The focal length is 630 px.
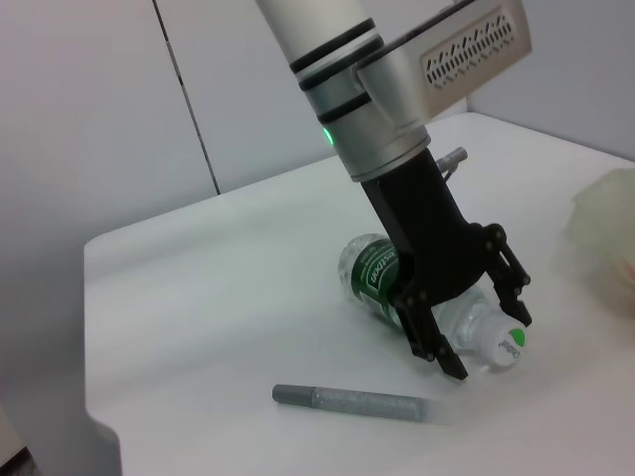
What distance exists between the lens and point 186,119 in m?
0.87

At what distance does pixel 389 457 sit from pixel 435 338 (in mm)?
79

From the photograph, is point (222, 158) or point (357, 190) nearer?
point (357, 190)

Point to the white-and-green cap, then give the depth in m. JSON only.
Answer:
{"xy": [510, 345], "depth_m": 0.425}

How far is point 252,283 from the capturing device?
0.64 metres

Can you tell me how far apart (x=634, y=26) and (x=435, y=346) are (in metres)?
0.42

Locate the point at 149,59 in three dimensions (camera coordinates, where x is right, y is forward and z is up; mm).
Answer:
(-216, 826, 230)

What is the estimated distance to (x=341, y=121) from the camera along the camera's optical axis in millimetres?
371

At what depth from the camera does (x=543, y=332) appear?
1.546ft

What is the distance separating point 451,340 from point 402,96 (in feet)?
0.64

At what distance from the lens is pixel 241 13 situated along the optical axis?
83.7cm

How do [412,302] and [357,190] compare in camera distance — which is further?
[357,190]

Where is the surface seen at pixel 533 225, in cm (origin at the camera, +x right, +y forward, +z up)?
(20.9, 61.9, 1.2)

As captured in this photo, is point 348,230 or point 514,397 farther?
point 348,230

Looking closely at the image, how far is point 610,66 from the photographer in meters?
0.67

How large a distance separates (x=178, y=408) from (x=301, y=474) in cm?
13.1

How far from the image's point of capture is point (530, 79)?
31.97 inches

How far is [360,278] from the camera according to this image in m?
0.52
